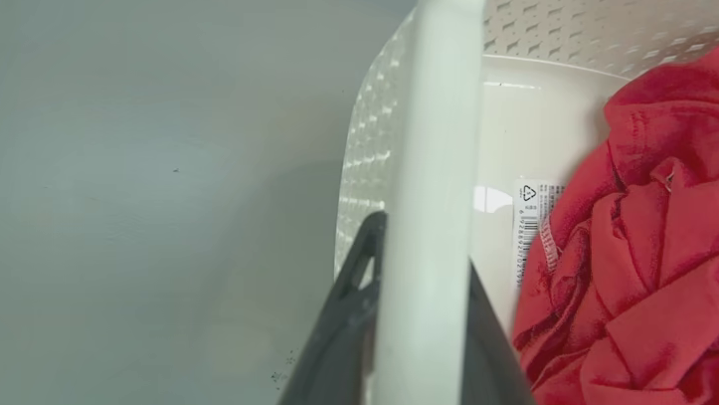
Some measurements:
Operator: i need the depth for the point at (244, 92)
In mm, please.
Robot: 411 mm
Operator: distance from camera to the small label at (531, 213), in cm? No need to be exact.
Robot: 23 cm
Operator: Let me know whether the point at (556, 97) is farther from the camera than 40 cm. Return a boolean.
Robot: false
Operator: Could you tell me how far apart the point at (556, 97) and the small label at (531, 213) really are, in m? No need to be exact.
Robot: 0.06 m
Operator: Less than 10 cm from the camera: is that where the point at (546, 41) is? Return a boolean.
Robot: false
